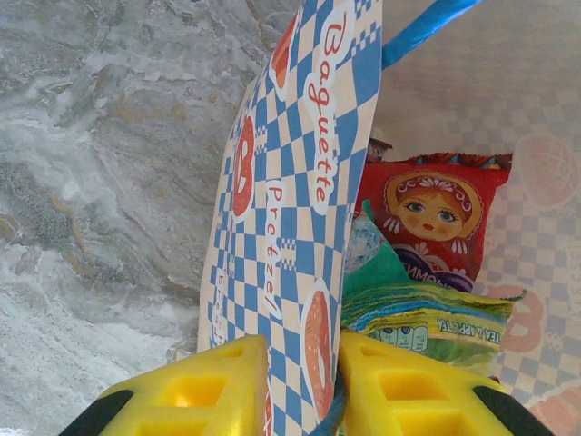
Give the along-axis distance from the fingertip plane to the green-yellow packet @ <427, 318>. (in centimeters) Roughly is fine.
7 cm
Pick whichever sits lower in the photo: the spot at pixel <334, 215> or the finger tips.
The finger tips
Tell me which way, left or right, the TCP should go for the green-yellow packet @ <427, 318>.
Right
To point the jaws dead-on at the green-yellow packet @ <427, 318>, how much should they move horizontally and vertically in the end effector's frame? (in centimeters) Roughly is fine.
6 cm to the right; 5 cm down
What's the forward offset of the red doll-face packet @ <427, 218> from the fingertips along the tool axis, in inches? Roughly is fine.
6 in
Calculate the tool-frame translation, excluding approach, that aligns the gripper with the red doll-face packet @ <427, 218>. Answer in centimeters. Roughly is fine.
9 cm to the right; 3 cm down
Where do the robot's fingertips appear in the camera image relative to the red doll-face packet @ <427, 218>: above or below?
Below
